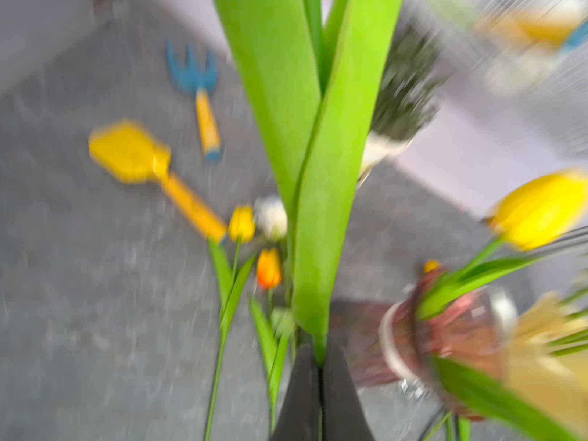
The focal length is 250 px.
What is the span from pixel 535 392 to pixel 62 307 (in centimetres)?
46.0

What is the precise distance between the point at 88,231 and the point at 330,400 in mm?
340

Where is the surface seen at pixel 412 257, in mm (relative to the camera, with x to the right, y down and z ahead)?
(249, 73, 498)

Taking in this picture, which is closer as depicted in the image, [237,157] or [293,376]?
[293,376]

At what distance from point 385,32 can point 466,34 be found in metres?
0.316

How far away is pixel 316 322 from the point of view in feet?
0.299

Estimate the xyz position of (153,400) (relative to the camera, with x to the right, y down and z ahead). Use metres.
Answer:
(-0.143, 0.173, 0.270)

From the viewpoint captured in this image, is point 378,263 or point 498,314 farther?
point 378,263

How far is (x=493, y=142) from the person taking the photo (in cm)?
50.9

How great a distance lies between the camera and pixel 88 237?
0.986 feet

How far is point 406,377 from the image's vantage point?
0.204 metres

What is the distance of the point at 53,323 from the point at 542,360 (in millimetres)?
459

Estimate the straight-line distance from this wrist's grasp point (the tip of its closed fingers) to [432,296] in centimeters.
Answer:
13.2

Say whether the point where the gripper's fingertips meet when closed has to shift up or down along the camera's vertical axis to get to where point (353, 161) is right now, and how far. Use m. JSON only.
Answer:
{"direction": "up", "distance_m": 0.065}

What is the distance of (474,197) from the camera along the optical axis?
0.628 meters

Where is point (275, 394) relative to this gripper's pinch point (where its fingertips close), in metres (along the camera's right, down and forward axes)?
(-0.028, 0.148, 0.210)

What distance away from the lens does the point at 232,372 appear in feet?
0.994

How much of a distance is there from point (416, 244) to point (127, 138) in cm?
53.6

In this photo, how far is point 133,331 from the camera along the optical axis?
0.933 ft

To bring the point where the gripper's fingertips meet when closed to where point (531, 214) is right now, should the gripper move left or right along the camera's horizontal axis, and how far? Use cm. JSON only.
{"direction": "right", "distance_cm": 12.6}

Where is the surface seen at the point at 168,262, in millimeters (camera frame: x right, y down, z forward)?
(-153, 49, 321)

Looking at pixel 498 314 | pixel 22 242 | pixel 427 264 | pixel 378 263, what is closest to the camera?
pixel 498 314

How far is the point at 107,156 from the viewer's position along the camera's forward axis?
326mm

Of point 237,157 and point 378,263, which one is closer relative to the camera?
point 237,157

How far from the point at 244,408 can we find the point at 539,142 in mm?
710

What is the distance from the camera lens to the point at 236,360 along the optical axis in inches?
12.19

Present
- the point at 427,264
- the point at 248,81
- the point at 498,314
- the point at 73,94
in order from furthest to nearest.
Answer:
the point at 427,264 → the point at 73,94 → the point at 498,314 → the point at 248,81
